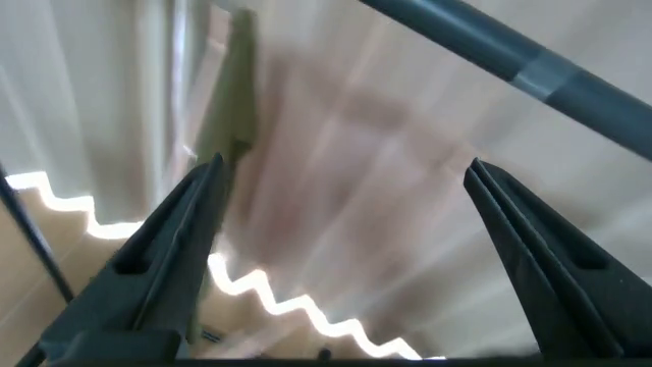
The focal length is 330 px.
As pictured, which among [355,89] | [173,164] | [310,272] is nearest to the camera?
[355,89]

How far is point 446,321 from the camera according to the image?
106.2 cm

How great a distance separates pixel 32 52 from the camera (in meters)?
0.57

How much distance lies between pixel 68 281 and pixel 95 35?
0.76 meters

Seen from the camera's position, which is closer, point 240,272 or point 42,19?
point 42,19

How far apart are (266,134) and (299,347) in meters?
0.78

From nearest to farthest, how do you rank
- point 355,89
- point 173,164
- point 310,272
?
point 355,89 < point 173,164 < point 310,272

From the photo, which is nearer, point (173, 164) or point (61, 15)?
point (61, 15)

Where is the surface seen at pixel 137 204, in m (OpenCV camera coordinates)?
(-0.521, 0.055, 0.902)

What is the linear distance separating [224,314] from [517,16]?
3.431 feet

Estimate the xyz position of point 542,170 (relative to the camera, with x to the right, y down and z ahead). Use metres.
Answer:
(0.376, -0.024, 0.569)

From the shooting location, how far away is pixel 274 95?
55.6 centimetres

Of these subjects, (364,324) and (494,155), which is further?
(364,324)

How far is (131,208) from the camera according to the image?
3.041ft

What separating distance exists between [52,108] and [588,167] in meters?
1.03

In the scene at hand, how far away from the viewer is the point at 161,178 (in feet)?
2.57

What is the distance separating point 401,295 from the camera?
98.8 centimetres

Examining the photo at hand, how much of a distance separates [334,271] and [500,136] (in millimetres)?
611

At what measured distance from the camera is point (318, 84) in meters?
0.52

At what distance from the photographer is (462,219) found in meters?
0.69

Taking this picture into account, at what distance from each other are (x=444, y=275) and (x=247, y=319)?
0.63m

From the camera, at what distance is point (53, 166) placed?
0.83 m

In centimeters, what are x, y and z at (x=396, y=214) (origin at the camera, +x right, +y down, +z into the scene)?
(15.4, 6.5, 71.7)
